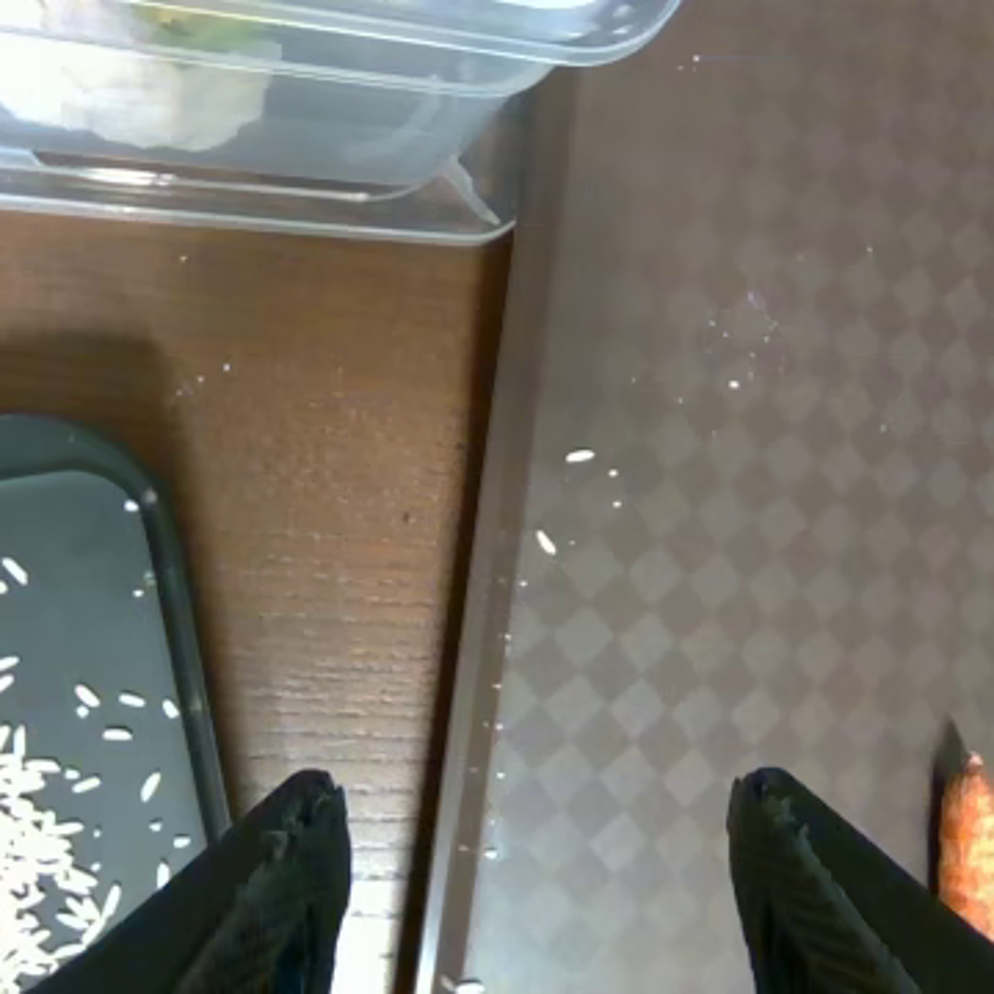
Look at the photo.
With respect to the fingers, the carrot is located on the right.
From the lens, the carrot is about 246 mm away.
